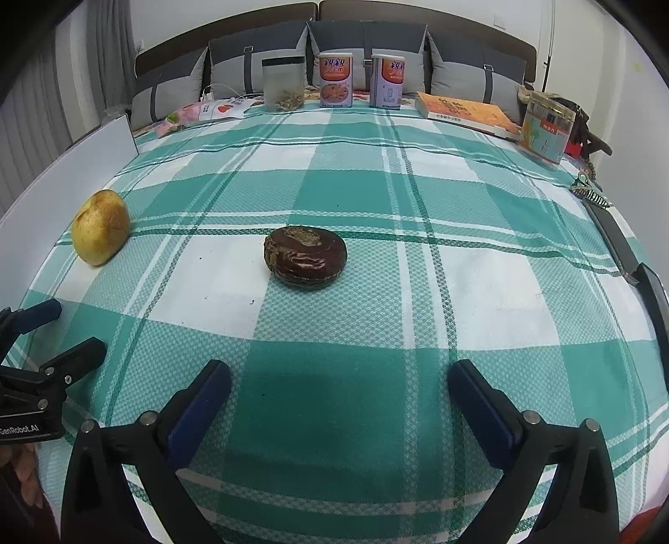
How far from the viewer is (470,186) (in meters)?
0.217

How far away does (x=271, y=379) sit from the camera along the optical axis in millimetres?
108

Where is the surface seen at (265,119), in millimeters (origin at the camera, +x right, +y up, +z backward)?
(-128, 294, -369)

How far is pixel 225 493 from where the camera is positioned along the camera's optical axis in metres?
0.073

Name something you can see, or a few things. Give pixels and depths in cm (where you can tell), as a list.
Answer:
- dark wrinkled fruit (305, 255): 12.6 cm
- clear jar (283, 84)

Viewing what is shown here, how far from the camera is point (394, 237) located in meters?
0.167

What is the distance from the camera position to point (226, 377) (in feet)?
0.330

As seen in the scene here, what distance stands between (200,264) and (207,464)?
122 millimetres

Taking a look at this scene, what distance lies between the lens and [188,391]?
0.248ft

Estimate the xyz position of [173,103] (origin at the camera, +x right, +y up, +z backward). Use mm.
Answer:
(-913, 1017, -928)

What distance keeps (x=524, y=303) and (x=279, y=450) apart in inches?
6.28

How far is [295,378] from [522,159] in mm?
443

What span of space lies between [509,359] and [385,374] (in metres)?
0.069

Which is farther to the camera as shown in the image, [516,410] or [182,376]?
[182,376]

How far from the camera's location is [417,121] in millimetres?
362

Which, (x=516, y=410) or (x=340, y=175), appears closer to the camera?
(x=516, y=410)

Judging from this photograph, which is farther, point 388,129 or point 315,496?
point 388,129

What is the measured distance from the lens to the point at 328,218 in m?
0.180
